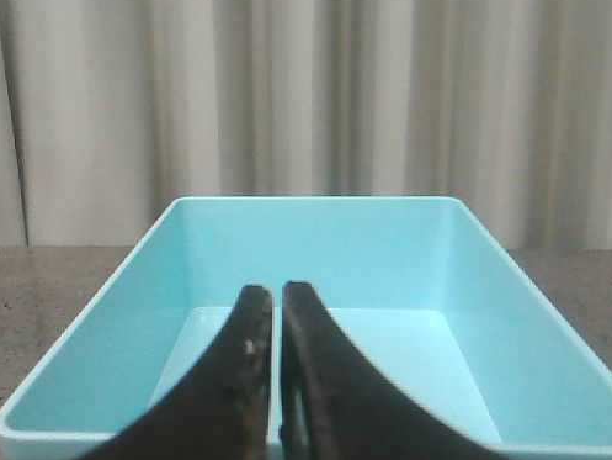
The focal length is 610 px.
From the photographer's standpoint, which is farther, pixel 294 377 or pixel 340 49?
pixel 340 49

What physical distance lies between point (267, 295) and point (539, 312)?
0.834 feet

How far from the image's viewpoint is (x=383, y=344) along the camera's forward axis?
49.1cm

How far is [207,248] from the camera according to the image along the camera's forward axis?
1.749ft

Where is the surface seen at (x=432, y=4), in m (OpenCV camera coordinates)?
(0.138, -0.245, 0.655)

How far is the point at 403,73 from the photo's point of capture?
0.66 m

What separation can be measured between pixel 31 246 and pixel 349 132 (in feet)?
1.32

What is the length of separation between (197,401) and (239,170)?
64.4 centimetres

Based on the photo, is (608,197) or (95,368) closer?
(95,368)

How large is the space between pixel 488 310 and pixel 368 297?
142mm

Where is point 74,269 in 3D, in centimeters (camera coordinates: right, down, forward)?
(-24.9, 4.2, 64.8)

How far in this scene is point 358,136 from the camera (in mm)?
706

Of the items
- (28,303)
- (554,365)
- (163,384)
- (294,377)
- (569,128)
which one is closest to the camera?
(294,377)

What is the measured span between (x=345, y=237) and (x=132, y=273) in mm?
202

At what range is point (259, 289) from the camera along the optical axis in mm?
108

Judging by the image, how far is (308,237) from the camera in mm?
527

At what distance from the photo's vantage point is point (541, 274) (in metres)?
0.64

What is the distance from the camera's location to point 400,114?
67.2cm

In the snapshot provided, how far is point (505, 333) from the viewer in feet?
1.25

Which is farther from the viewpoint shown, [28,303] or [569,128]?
[569,128]

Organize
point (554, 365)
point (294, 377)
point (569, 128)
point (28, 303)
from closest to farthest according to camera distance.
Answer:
point (294, 377)
point (554, 365)
point (28, 303)
point (569, 128)

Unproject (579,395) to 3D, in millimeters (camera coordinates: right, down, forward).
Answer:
(119, 72, 282)

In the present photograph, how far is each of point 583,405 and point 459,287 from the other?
0.693ft
